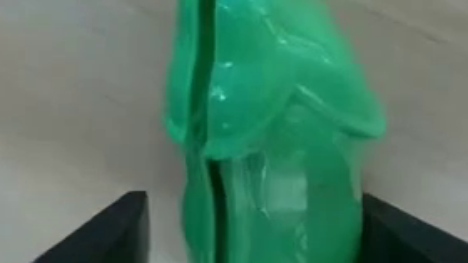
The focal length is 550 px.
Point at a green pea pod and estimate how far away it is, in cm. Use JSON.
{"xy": [266, 225], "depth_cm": 8.8}
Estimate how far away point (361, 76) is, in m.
0.093
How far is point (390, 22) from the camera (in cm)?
9.1
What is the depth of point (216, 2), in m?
0.084
